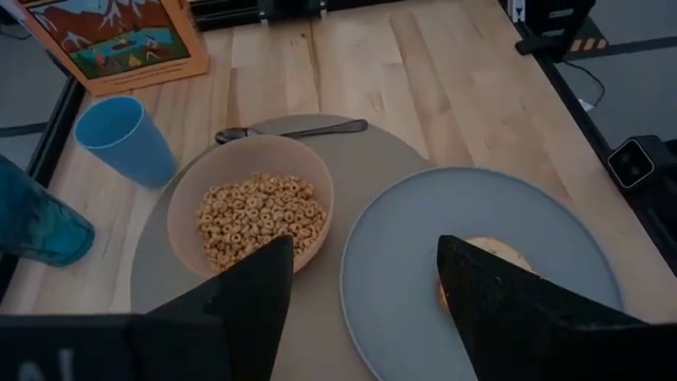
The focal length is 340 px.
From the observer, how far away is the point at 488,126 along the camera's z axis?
1.528 feet

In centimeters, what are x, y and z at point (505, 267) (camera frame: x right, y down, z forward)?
(3.9, 1.8, 8.1)

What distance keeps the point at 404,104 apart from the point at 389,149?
0.293 feet

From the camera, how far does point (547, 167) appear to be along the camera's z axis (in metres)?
0.42

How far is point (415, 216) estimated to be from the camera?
1.301ft

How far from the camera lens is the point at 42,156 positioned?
49.1 centimetres

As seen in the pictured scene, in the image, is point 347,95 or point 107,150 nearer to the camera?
point 107,150

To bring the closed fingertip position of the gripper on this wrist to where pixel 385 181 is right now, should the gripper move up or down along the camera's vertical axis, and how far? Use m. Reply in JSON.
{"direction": "up", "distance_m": 0.034}

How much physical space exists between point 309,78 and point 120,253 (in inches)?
14.29

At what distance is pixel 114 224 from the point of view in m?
0.44

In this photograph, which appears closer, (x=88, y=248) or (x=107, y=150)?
(x=107, y=150)

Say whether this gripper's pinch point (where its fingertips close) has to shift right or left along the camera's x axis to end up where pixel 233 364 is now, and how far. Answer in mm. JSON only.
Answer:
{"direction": "left", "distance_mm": 29}

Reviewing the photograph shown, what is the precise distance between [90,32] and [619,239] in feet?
2.41

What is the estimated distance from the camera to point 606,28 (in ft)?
6.16

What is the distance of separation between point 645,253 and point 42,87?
2689mm

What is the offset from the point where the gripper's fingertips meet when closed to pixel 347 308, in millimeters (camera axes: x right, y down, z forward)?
(-4, 97, 235)

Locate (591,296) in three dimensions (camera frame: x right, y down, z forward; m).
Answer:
(0.246, 0.101, 0.332)

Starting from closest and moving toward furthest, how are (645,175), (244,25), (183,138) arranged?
1. (645,175)
2. (183,138)
3. (244,25)

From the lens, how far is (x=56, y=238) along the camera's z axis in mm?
383

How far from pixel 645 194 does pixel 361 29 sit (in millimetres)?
479

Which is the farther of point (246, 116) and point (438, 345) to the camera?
point (246, 116)

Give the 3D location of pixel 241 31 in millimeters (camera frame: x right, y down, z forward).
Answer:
(-184, -301, 632)

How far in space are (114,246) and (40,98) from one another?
7.116 feet

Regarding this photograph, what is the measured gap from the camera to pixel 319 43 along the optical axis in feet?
1.94

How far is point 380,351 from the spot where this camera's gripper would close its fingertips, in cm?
25.0

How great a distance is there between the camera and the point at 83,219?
421 mm

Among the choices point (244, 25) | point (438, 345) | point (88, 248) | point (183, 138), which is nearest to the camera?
point (438, 345)
